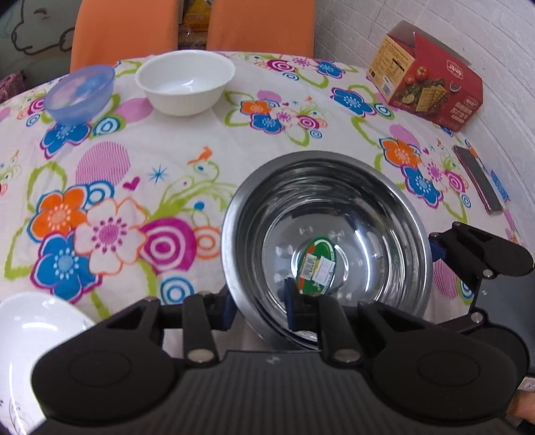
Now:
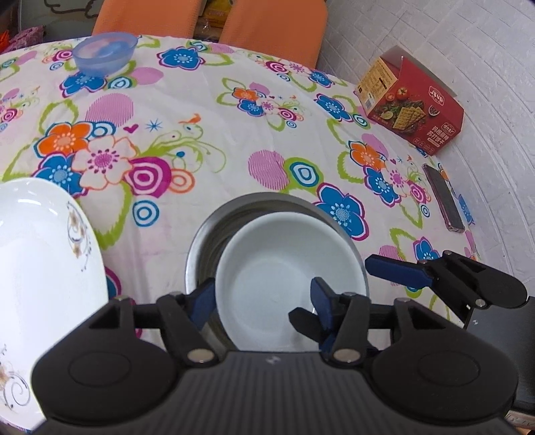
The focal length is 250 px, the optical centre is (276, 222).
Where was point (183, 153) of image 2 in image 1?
[202, 204]
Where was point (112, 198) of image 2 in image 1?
[133, 283]
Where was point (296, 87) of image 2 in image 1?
[307, 86]
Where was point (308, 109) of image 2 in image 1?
[328, 110]
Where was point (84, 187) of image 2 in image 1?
[96, 274]
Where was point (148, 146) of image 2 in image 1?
[158, 204]
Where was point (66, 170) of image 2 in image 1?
[70, 255]
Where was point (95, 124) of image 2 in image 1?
[89, 187]
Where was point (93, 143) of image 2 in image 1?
[92, 214]
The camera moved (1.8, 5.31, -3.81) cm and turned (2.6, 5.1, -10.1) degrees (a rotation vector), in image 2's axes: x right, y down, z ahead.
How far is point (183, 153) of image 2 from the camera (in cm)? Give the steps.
In image 1: (202, 204)
Lens distortion: too large to triangulate
Depth by eye ≈ 24.1 cm
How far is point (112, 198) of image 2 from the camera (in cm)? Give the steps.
In image 1: (133, 283)
Lens distortion: too large to triangulate
Depth by eye ≈ 18.7 cm
